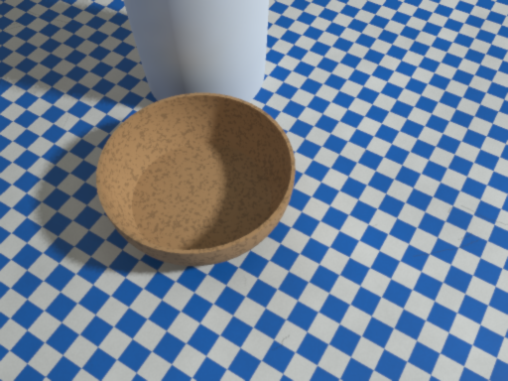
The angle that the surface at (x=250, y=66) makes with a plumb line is 2 degrees.
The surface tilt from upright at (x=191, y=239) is 90 degrees.
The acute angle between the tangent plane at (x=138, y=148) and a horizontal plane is 66 degrees.
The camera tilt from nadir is 34 degrees.
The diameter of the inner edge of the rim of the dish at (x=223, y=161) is 8.9 cm.
